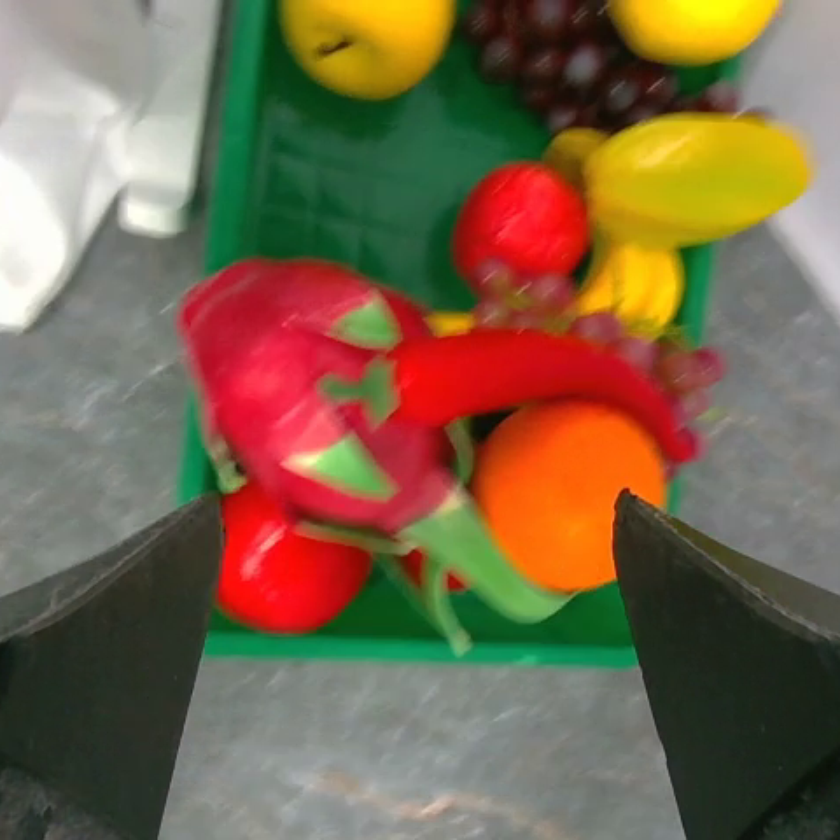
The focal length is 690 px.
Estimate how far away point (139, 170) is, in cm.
32.0
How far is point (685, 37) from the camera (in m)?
0.305
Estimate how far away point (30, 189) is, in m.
0.310
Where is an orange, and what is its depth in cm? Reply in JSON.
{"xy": [555, 468], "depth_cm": 24.9}
